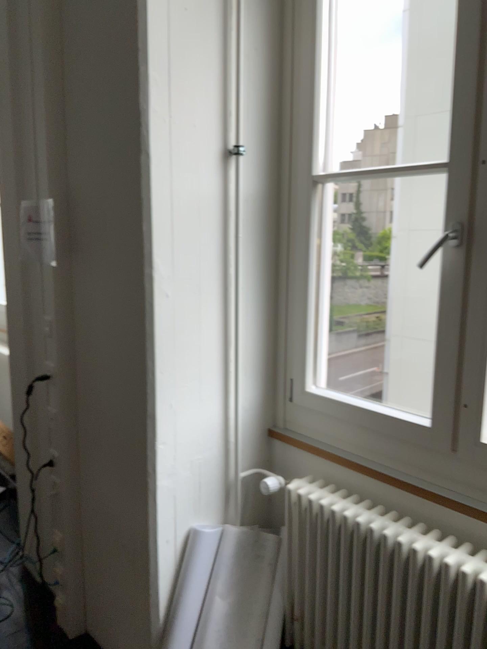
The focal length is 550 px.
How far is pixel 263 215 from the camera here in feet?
6.12

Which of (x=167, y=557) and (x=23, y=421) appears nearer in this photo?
(x=167, y=557)

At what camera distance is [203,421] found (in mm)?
1802

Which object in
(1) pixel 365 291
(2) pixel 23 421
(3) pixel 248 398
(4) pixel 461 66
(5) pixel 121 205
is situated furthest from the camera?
(2) pixel 23 421

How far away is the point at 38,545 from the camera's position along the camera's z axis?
2.60 meters

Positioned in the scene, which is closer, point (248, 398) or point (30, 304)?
point (248, 398)

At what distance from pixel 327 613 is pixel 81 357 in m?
1.22

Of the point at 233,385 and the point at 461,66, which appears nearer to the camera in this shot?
the point at 461,66

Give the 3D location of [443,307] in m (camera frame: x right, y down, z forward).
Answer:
(0.55, -0.03, 1.50)

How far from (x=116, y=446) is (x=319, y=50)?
153 centimetres

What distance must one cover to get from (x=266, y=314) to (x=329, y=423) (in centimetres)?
44

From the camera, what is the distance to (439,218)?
67.0 inches

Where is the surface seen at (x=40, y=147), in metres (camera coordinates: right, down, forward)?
(-0.80, -0.67, 2.15)

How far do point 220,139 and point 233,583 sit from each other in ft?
4.79

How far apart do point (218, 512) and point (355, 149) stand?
1.45 meters

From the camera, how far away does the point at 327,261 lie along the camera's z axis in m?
2.04

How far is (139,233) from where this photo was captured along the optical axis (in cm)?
165

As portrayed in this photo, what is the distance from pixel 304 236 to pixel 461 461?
0.89 metres

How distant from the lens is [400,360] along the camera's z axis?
3.43 meters

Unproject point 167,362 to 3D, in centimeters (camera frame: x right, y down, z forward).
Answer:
(-23, 14, 168)

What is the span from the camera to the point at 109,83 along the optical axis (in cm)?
174

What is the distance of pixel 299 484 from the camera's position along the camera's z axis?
1.85 meters

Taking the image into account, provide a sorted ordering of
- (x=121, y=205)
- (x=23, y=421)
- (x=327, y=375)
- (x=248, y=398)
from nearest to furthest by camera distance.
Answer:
(x=121, y=205) → (x=248, y=398) → (x=327, y=375) → (x=23, y=421)
